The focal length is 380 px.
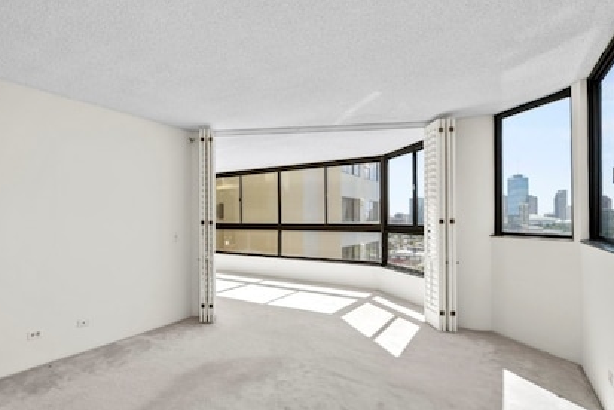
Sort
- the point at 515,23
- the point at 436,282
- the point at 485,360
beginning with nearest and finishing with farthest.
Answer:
1. the point at 515,23
2. the point at 485,360
3. the point at 436,282

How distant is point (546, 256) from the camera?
3739 mm

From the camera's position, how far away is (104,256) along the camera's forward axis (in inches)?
134

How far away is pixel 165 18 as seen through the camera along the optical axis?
196cm

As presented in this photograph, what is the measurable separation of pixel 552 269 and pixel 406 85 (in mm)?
2093

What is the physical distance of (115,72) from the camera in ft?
8.55

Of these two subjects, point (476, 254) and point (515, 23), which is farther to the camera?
point (476, 254)

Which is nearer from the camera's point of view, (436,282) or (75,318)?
(75,318)

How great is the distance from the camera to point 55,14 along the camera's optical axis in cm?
183

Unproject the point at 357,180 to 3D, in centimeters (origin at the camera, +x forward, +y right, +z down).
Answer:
(684, 81, -42)

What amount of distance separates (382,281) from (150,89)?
14.7ft

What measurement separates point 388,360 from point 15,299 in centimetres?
310

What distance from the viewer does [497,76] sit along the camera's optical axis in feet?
10.4

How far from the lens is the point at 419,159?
552 centimetres

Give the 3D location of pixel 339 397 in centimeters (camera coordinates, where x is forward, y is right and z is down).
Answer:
(258, 20, 131)

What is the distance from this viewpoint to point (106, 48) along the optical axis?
2.24 m

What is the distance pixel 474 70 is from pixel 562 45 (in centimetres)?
50

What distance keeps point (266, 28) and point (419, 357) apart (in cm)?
288

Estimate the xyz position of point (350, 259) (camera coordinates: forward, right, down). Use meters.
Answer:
(6.69, 0.67, 0.95)

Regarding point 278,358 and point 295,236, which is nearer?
point 278,358

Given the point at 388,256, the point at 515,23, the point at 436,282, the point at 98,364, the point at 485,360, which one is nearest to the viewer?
the point at 515,23

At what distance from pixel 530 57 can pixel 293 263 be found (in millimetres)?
5032

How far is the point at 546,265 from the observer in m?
3.73
